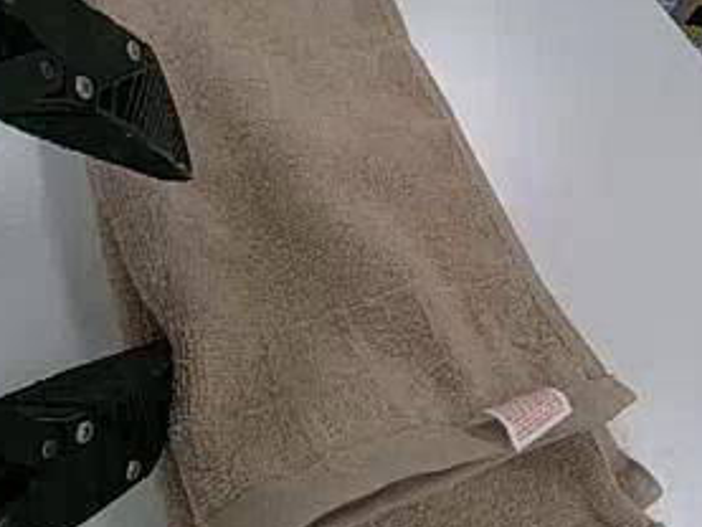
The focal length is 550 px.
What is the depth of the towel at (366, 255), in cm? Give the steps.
Physical size ≈ 17.1 cm
Opposite edges: (122, 313), (507, 223)
Size in the image = √((507 - 122)² + (313 - 223)²) = 395 px
Distance from the camera = focal length × physical size / size in the image = 550 × 17.1 / 395 = 23.8 cm
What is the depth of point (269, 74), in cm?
27.3
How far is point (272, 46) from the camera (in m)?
0.287
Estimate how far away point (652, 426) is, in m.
0.241
